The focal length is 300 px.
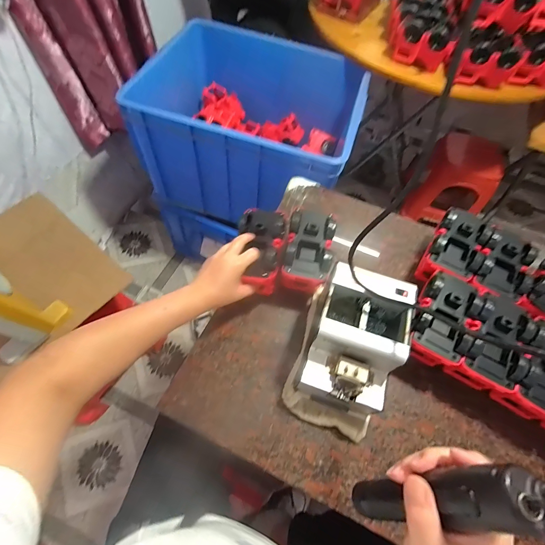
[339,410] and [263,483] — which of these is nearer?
[339,410]

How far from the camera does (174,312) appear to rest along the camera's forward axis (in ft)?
1.400

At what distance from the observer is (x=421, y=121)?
6.505 feet

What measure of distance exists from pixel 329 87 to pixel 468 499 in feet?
3.838

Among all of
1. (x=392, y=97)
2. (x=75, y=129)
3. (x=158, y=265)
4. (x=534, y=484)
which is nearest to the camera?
(x=534, y=484)

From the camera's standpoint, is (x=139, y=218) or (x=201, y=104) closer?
(x=201, y=104)

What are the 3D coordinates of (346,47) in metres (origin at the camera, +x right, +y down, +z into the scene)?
(0.241, -0.727, 0.976)

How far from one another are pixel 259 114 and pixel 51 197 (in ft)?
2.707

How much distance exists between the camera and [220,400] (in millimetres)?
501

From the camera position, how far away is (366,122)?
1705 mm

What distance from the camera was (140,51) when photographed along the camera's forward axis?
101.3cm

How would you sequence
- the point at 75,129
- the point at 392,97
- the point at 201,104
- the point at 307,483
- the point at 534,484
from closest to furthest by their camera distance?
1. the point at 534,484
2. the point at 307,483
3. the point at 75,129
4. the point at 201,104
5. the point at 392,97

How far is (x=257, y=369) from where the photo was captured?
0.525 m

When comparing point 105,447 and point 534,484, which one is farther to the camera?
point 105,447

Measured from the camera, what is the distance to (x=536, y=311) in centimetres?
51.0

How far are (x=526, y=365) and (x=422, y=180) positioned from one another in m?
1.272

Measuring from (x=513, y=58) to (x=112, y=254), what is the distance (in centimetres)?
158.1

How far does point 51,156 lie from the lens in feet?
3.249

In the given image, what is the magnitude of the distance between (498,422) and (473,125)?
1.993 meters

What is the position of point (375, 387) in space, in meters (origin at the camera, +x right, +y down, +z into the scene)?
(0.150, 0.168, 0.441)

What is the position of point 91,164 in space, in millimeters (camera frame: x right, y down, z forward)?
(-688, -413, 1150)

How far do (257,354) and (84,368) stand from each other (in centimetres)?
27.6

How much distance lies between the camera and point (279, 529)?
0.669 m
